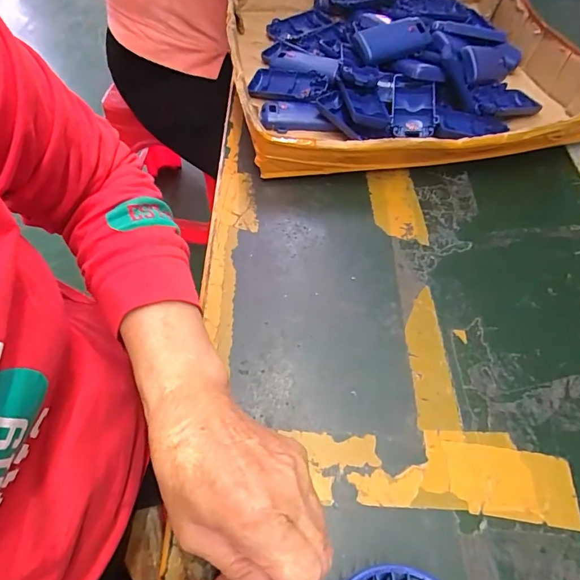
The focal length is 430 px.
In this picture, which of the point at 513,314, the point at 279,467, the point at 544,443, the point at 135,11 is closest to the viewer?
the point at 279,467

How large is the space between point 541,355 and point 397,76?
329 millimetres

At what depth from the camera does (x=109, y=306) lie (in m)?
0.280

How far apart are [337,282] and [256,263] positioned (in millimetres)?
75

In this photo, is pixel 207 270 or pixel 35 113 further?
pixel 207 270

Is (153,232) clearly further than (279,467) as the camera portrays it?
Yes

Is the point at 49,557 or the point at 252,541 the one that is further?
the point at 49,557

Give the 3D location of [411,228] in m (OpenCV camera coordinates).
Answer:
(0.118, -0.060, 0.413)

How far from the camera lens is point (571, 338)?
358 mm

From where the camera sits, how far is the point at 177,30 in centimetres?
68.2

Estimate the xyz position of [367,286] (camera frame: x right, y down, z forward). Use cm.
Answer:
(6.9, -0.3, 37.7)

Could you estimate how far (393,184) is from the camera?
0.445 meters

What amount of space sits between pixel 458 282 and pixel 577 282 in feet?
0.360

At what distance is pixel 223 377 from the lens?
0.876ft

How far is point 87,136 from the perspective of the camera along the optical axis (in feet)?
0.921

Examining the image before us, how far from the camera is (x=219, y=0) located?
0.682 metres

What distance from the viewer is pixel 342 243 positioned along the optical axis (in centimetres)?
40.3

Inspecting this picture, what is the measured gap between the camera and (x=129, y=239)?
281mm

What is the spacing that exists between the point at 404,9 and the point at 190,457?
568 millimetres

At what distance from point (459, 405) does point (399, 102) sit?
33.4cm

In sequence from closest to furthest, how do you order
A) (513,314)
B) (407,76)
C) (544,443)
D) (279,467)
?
(279,467) < (544,443) < (513,314) < (407,76)

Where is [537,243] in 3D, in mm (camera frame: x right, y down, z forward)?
(239, -46, 411)

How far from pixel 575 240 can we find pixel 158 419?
0.407m
